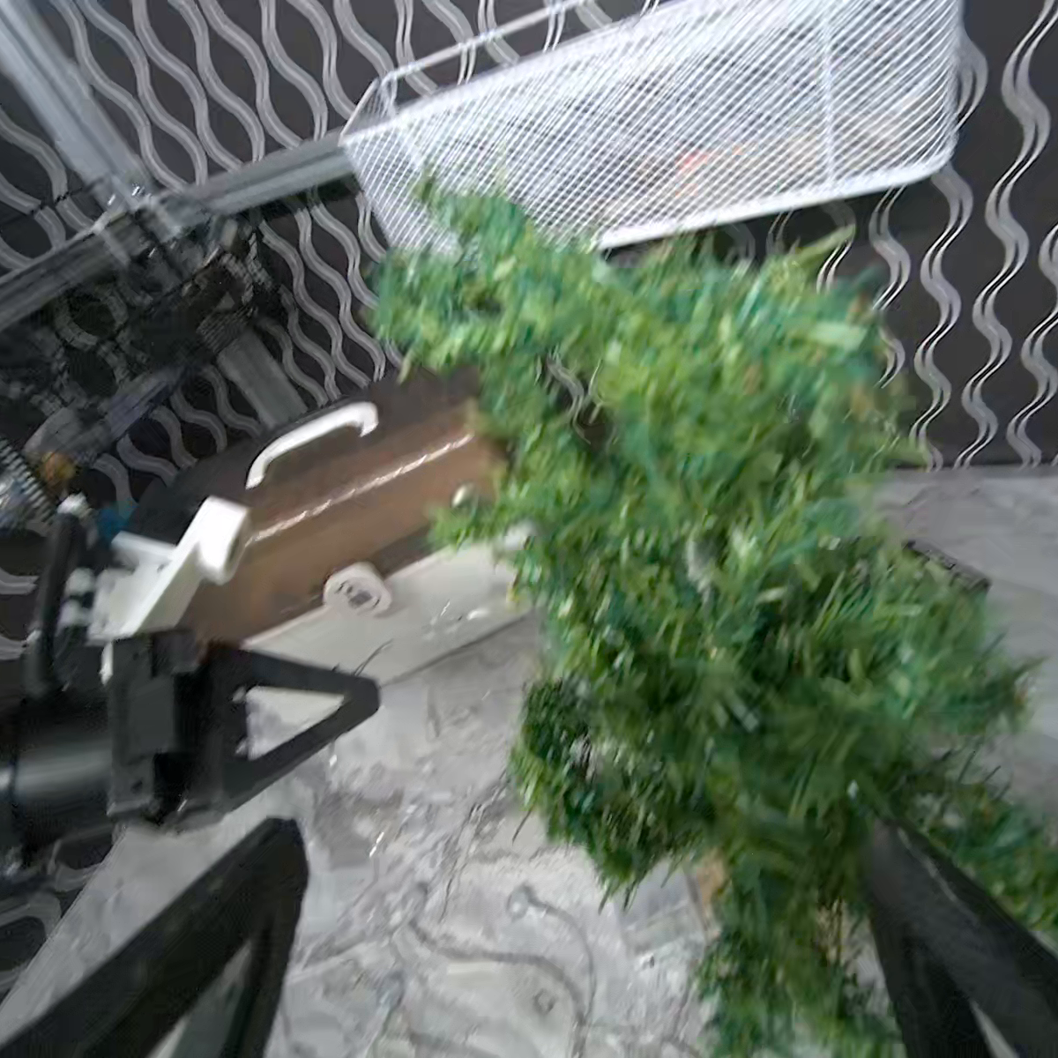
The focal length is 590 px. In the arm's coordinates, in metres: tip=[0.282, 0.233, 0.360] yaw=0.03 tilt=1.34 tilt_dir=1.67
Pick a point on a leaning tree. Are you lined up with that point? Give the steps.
Leaning tree: pixel (689, 513)
Going straight down, the gripper lands: below the image
Gap right in the image ≈ 0.023 m
Gap up in the image ≈ 0.090 m
Image right, in the arm's axes = (cos(yaw), sin(yaw)) = (cos(0.03), sin(0.03)) = (1.000, 0.030)
Image up, in the arm's axes = (-sin(yaw), cos(yaw)) = (-0.030, 1.000)
Move = gap right × image right + gap up × image up = 0.023 × (1.000, 0.030) + 0.090 × (-0.030, 1.000) = (0.020, 0.091) m
Target = tip + move = (0.282, 0.233) + (0.020, 0.091) = (0.302, 0.324) m
Length of the move = √(0.020² + 0.091²) = 0.093 m
Lined up (within 0.02 m)? 0.093 ≥ 0.02, so no
